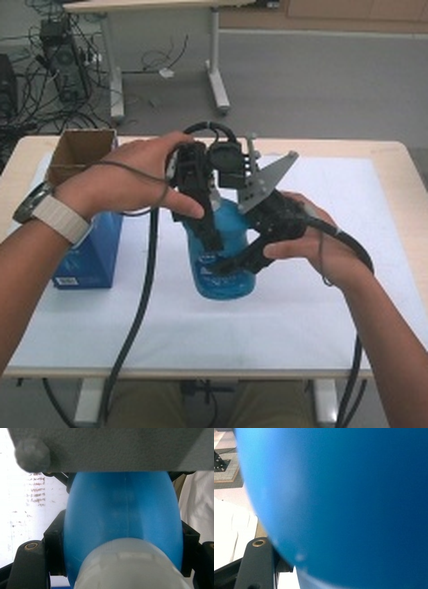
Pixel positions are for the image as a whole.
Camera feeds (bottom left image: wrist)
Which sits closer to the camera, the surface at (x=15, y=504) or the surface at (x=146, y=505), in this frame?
The closer one is the surface at (x=146, y=505).

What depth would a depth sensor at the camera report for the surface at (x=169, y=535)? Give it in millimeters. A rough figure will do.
I'd estimate 72 millimeters.

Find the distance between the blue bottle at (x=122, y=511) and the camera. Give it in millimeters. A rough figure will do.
About 67 millimeters from the camera.

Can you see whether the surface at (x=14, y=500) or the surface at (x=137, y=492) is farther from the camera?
Probably the surface at (x=14, y=500).

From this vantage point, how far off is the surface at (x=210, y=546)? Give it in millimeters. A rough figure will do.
Approximately 71 millimeters.

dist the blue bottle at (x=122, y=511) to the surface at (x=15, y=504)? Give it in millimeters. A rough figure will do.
~312 millimeters

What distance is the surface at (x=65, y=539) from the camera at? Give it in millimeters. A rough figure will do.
Roughly 75 millimeters from the viewpoint.

